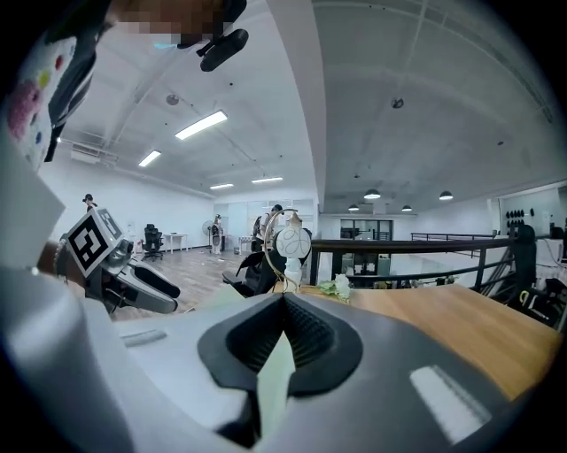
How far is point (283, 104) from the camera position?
7.712 feet

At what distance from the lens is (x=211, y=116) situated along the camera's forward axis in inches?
62.60

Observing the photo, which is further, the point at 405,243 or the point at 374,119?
the point at 374,119

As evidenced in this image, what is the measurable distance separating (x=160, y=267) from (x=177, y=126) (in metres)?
3.713

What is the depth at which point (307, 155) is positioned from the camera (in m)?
4.321

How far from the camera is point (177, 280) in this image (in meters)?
2.254

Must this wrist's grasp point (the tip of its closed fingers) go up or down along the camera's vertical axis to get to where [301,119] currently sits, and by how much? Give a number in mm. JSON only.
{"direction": "up", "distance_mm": 2686}

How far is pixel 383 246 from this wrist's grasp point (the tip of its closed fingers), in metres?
0.886

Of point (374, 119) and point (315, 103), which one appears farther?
point (374, 119)

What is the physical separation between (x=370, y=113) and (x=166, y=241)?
24.649ft

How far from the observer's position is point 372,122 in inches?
93.71

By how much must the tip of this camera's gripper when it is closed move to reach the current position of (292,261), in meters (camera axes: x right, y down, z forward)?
(0.055, 0.119, 0.516)

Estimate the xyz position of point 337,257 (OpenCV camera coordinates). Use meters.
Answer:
(0.357, 0.211, 0.817)

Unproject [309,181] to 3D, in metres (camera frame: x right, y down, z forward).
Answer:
(1.123, -1.833, 5.387)

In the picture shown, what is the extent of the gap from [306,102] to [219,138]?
3455 millimetres

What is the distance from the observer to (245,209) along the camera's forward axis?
582.3 cm

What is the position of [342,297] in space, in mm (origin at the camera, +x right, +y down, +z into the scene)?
(282, 343, 557)

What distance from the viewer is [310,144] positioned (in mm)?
1556

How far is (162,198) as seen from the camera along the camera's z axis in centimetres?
418.5

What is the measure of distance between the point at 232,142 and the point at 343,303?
435.1cm

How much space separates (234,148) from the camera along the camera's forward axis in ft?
12.583

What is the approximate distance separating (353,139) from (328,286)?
4.061 metres

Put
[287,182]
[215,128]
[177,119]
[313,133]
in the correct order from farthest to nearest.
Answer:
1. [287,182]
2. [215,128]
3. [177,119]
4. [313,133]

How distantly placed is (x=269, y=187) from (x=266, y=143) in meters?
2.199

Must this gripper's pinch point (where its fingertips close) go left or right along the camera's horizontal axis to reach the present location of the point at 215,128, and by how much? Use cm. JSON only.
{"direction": "left", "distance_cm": 176.5}

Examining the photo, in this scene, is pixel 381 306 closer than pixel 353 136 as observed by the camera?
Yes

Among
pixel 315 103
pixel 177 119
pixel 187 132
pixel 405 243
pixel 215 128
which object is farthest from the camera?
pixel 215 128
